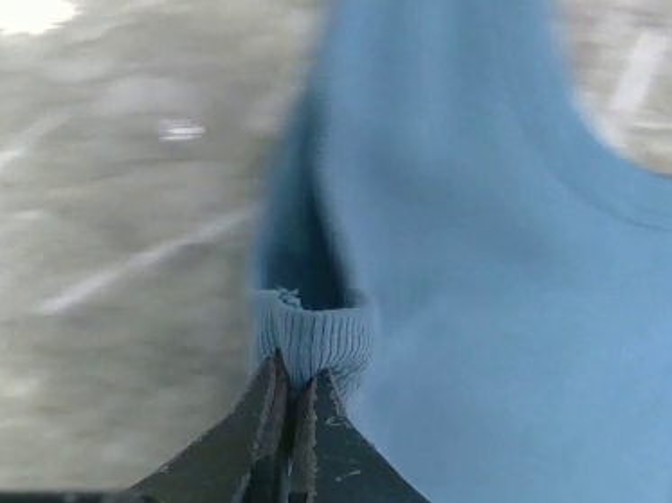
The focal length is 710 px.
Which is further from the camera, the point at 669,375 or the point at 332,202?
the point at 669,375

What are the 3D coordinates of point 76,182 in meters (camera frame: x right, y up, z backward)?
(-0.075, 0.020, -0.203)

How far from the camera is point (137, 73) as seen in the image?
0.20 metres

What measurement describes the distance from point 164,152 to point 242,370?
0.248ft

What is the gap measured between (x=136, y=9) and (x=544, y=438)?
0.23 meters

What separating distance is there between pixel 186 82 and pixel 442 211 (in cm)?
9.9

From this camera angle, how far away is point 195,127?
21.1 cm

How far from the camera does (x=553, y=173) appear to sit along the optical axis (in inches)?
10.30

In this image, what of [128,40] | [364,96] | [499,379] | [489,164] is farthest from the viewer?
[499,379]

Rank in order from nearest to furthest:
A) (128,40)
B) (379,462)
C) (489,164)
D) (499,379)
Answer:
(379,462) → (128,40) → (489,164) → (499,379)

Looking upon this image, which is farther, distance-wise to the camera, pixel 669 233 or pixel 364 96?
pixel 669 233

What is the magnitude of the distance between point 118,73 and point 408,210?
105 millimetres

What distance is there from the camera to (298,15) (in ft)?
0.70

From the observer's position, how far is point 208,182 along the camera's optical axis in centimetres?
21.6

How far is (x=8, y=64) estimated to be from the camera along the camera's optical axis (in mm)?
190

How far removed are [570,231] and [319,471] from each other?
0.694ft

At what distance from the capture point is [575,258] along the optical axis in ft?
0.92

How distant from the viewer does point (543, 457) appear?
0.990 feet

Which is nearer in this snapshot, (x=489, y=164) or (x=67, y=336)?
(x=67, y=336)

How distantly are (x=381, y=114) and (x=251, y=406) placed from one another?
0.467ft

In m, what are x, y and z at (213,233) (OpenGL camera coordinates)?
(-0.038, 0.005, -0.220)

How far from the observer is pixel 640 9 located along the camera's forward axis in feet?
0.83

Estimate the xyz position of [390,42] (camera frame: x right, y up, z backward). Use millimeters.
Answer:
(17, 66, -228)
